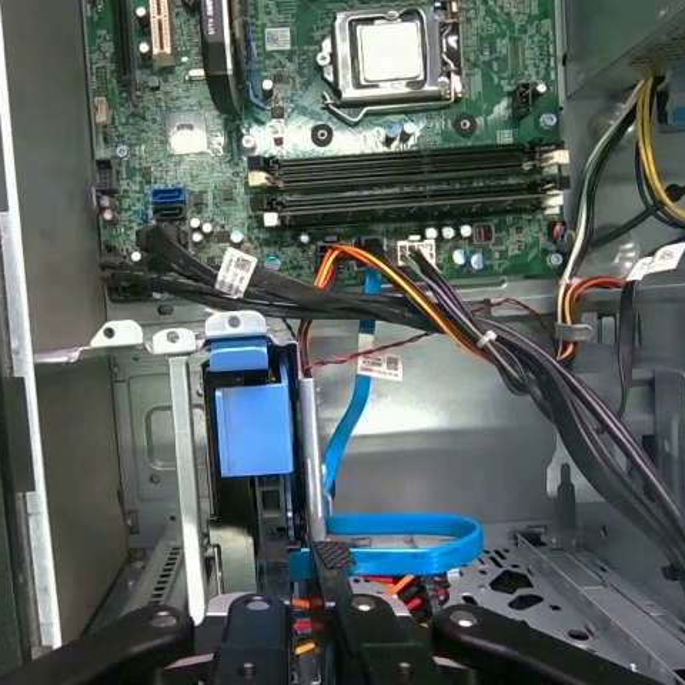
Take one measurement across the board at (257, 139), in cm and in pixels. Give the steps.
Physical span ≈ 24.7 cm
Edge pixels: (93, 139), (560, 139)
Apparent span = 560 - 93 = 467 px
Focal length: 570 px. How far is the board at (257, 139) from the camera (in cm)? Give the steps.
Depth = focal length × physical span / apparent span = 570 × 24.7 / 467 = 30.1 cm
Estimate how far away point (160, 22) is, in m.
0.283
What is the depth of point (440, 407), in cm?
32.5
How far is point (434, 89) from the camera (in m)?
0.292
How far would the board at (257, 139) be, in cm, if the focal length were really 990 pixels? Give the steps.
Depth = focal length × physical span / apparent span = 990 × 24.7 / 467 = 52.4 cm
